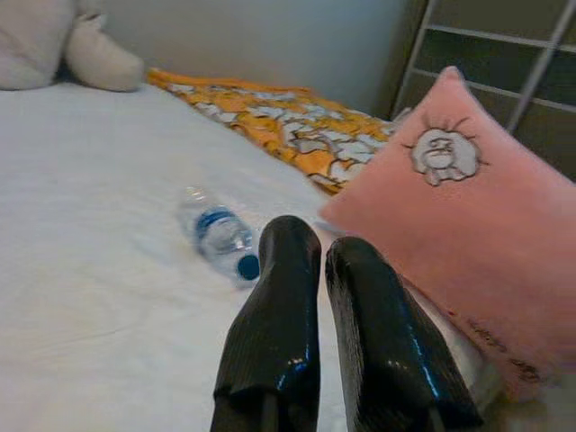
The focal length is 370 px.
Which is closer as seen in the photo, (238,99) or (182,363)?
(182,363)

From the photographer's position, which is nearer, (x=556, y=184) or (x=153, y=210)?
(x=556, y=184)

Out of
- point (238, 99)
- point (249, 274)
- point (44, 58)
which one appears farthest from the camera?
point (238, 99)

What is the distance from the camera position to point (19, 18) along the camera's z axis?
2.908 ft

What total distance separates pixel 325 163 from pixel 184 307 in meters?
0.524

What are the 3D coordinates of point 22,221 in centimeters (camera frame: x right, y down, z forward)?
(-33.5, 0.6, 45.6)

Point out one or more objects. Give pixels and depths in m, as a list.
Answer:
- bottle (218,236): 0.451 m

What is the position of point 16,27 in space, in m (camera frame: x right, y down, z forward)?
(-0.664, -0.457, 0.886)

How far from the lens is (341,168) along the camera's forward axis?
815 millimetres

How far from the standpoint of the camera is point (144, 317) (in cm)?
36.8

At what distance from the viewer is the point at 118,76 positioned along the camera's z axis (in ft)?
3.413

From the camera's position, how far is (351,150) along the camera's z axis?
0.988 meters

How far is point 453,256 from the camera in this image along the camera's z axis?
0.464m

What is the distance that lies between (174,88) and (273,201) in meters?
0.740

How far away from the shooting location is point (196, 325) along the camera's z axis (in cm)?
37.6

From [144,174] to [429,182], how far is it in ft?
1.529

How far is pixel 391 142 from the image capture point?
0.525m

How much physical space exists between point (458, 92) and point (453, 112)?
0.111 ft
